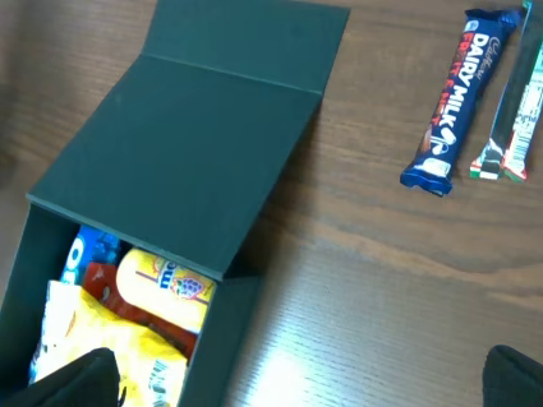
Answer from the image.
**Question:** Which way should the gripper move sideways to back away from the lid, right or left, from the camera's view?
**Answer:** Right.

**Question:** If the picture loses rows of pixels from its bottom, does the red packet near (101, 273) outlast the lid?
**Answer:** No.

